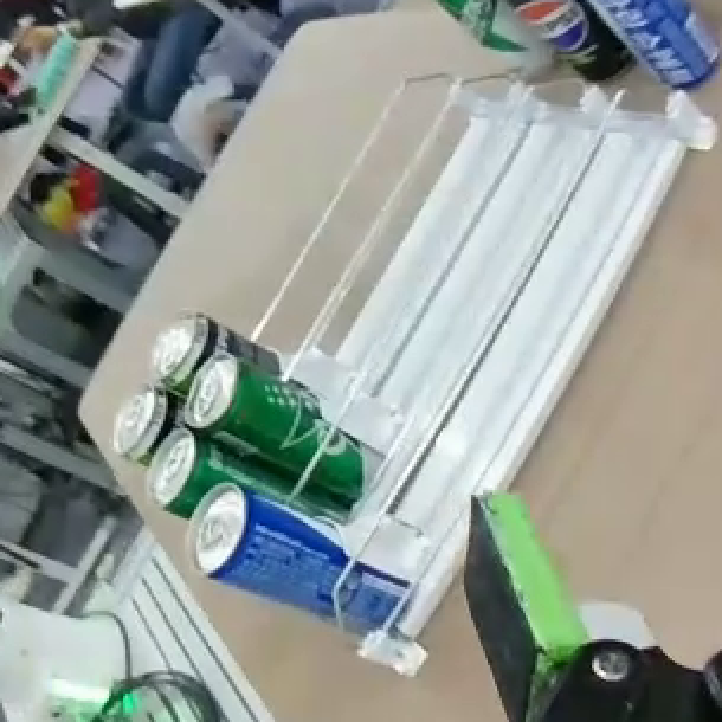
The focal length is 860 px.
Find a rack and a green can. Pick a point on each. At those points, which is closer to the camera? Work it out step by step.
Rack: at (450, 332), depth ≈ 58.2 cm
Green can: at (268, 417), depth ≈ 51.3 cm
Compare the depths: 51.3 < 58.2
Closer to the camera: green can
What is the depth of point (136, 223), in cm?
369.4
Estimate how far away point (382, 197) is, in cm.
74.4
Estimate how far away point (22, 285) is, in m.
2.56
